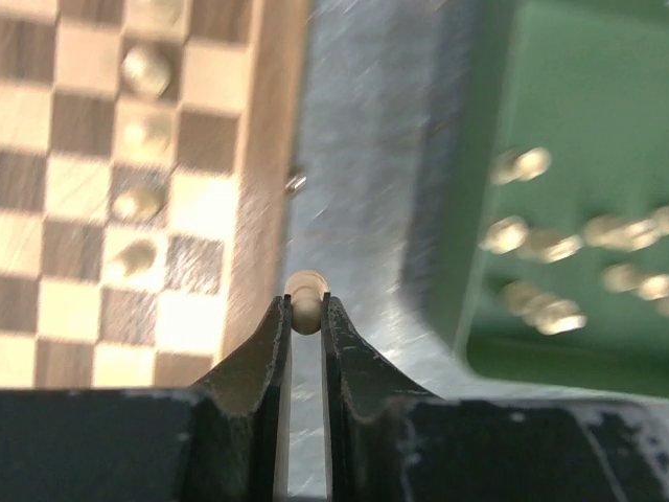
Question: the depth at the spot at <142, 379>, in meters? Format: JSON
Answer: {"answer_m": 0.229}

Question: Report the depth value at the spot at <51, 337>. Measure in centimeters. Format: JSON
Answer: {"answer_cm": 22.1}

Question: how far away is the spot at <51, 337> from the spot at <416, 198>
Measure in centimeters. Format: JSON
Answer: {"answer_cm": 20.7}

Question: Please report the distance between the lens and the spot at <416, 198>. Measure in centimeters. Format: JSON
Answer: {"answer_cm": 25.8}

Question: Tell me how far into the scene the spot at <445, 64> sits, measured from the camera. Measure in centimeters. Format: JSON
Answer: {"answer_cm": 25.0}

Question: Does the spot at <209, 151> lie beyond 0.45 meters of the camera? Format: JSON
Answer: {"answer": false}

